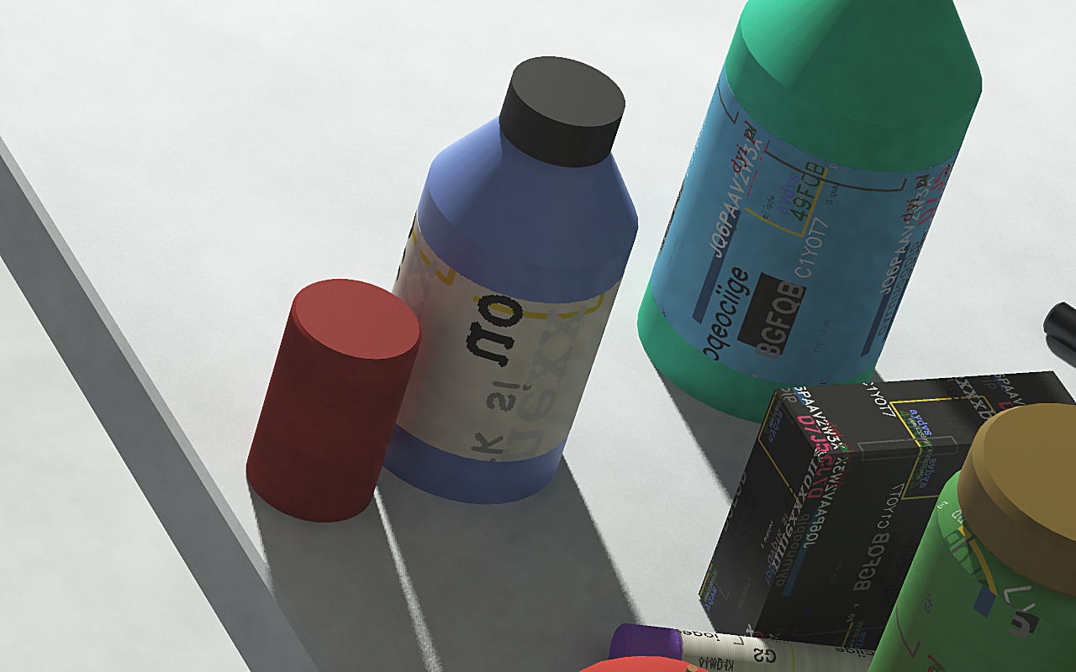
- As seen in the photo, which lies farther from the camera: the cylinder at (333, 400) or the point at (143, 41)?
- The point at (143, 41).
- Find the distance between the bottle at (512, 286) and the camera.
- 116 centimetres.
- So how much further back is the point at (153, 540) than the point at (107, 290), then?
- 125 centimetres.
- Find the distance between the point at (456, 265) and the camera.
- 116 centimetres.
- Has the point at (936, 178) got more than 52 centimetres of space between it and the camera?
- Yes.
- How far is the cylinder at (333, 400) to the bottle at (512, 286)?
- 5 centimetres.
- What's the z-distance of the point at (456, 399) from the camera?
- 118 centimetres.
